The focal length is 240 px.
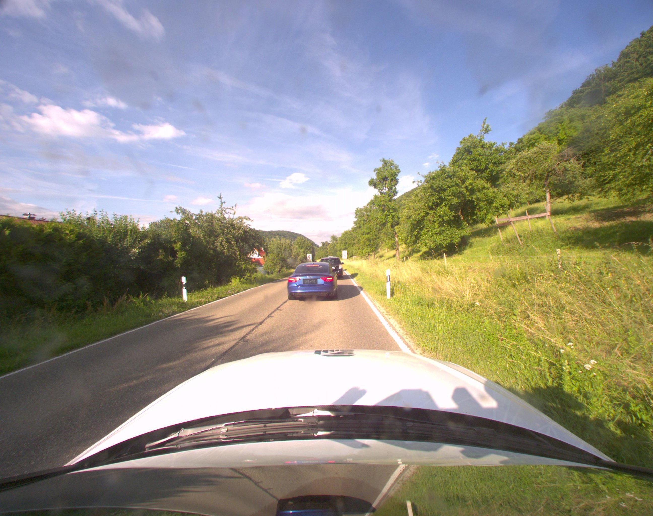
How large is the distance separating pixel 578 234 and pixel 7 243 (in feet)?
67.6

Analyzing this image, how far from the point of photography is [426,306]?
22.1ft

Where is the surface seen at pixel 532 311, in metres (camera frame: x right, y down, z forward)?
(3.78, 1.02, 4.59)

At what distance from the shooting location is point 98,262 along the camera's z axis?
9638 millimetres

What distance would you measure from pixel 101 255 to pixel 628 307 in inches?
586

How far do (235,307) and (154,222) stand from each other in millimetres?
7588

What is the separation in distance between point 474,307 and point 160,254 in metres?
12.8

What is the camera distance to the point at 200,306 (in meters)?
8.56

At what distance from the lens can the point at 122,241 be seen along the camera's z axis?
424 inches

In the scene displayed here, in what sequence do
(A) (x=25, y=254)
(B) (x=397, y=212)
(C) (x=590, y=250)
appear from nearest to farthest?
(A) (x=25, y=254)
(C) (x=590, y=250)
(B) (x=397, y=212)

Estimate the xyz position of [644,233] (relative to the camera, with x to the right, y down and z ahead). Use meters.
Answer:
(11.53, -0.84, 8.99)

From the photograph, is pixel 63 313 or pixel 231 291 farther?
pixel 231 291

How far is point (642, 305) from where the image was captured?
3754 millimetres

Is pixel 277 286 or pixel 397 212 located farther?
pixel 397 212

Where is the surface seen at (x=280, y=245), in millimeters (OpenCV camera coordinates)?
(-8410, -1821, 40174)

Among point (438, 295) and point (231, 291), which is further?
point (231, 291)

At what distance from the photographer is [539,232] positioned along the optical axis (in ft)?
40.7

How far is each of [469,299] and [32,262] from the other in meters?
12.6

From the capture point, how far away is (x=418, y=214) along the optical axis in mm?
17681

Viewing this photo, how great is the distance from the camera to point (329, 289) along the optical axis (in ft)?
26.9

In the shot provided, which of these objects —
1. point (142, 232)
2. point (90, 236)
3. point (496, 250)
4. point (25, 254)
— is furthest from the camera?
point (496, 250)

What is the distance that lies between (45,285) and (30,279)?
0.45 m

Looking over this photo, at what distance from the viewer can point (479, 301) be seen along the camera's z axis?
5618mm
